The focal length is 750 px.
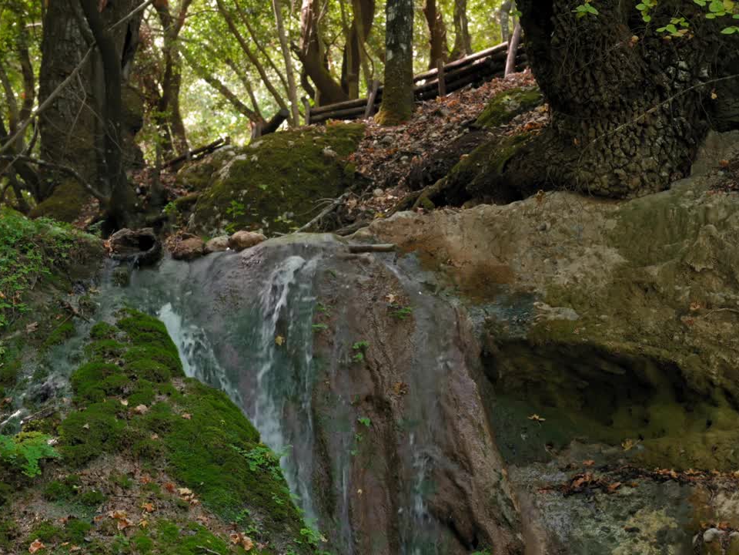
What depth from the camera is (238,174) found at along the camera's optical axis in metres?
11.7

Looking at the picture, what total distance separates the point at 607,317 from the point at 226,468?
3663 mm

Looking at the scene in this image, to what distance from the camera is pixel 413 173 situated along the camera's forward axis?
1051cm

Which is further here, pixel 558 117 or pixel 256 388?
pixel 558 117

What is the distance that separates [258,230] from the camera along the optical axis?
1085cm

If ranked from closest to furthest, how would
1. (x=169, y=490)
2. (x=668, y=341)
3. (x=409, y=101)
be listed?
1. (x=169, y=490)
2. (x=668, y=341)
3. (x=409, y=101)

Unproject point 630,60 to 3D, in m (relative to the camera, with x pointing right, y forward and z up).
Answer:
(2.75, 7.72, 2.28)

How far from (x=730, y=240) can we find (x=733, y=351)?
3.62 ft

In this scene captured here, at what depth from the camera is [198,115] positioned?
30580mm

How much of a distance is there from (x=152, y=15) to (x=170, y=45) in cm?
239

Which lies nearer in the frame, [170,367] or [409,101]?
[170,367]

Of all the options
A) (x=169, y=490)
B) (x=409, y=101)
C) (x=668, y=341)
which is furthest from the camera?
(x=409, y=101)

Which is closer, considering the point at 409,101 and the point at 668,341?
the point at 668,341

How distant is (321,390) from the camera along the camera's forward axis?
6623mm

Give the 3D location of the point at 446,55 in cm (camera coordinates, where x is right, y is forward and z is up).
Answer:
(219, 2121, 634)

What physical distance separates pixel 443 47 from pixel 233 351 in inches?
637

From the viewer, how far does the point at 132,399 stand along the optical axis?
602 centimetres

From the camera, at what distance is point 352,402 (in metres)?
6.57

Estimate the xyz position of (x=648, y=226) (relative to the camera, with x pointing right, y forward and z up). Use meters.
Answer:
(2.77, 7.28, 0.51)

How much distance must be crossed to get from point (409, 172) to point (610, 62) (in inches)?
148

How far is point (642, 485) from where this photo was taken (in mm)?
6103

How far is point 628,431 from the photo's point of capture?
22.0 feet

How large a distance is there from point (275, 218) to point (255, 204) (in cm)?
43
